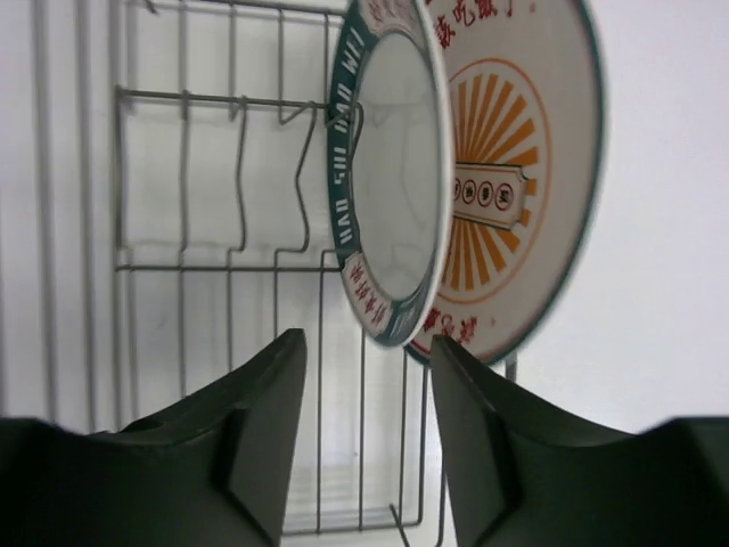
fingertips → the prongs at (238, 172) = 205 millimetres
